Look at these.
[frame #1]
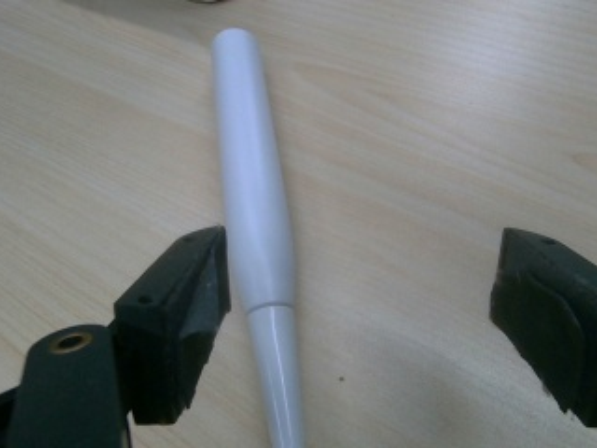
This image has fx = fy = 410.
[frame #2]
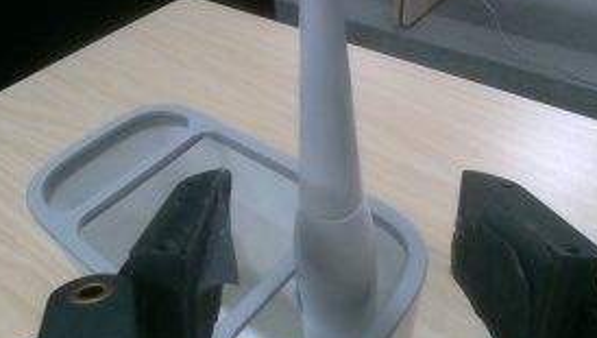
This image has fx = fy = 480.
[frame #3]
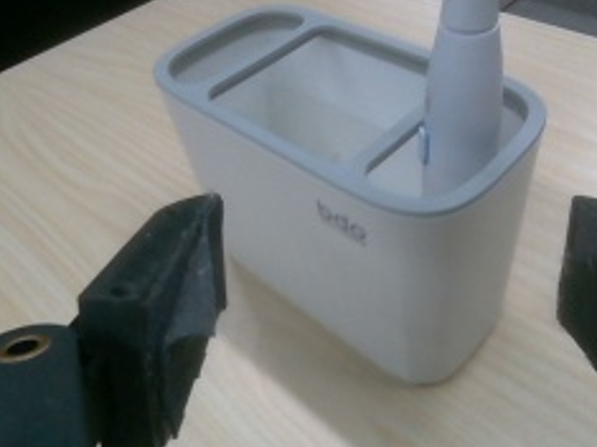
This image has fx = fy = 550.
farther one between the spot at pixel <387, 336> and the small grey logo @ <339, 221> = spot at pixel <387, 336>
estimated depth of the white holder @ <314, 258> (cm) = 21
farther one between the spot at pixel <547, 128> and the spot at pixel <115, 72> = spot at pixel <115, 72>
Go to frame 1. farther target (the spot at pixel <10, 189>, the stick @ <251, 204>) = spot at pixel <10, 189>
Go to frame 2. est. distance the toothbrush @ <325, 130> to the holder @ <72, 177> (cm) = 13
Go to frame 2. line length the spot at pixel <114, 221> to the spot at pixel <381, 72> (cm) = 29
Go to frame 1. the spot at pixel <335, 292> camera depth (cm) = 15
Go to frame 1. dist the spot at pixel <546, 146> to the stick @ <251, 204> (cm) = 14
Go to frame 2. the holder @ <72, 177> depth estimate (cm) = 19
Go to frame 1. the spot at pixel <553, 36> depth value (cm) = 22
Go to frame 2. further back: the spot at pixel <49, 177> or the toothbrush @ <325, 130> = spot at pixel <49, 177>
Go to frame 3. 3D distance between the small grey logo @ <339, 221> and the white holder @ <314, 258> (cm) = 4
